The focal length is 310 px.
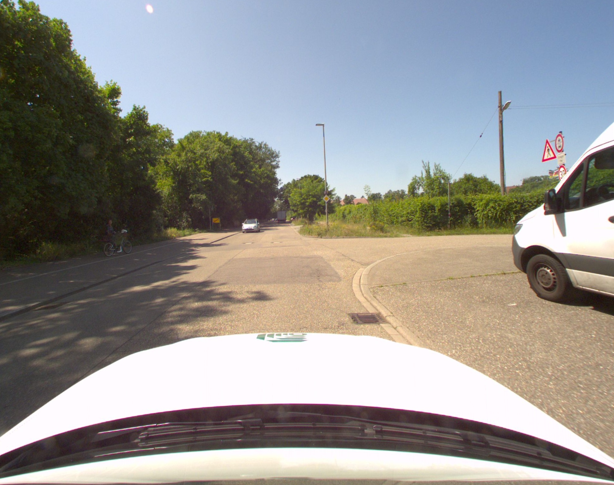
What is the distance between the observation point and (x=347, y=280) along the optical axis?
7335 millimetres

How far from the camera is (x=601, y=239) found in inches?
163

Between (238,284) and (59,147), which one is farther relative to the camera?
(59,147)

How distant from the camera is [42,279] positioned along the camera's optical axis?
8.45 m

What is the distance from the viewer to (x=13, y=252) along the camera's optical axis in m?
12.5

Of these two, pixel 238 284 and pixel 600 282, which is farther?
pixel 238 284

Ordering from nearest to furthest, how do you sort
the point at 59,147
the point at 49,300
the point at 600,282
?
the point at 600,282
the point at 49,300
the point at 59,147

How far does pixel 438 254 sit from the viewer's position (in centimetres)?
998

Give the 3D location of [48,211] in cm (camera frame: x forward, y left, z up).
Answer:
(1274, 1158, 135)

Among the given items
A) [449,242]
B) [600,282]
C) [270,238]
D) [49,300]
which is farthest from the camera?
[270,238]

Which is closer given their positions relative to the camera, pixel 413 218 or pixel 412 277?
pixel 412 277

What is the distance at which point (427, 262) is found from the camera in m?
8.79

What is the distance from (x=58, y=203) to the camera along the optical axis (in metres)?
12.2

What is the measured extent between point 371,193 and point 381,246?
366 inches

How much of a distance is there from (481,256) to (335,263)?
12.9 feet

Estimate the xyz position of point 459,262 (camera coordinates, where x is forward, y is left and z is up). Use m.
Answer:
(8.50, -3.88, -0.46)

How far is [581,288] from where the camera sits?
181 inches

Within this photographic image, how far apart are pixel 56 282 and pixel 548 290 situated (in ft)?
36.6

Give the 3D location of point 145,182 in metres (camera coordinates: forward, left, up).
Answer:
(21.22, 11.80, 4.28)

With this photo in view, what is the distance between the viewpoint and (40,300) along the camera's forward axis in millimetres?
6425

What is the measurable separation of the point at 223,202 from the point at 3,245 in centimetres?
3133

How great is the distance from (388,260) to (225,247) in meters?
10.6

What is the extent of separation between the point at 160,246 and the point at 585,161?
19.4 meters
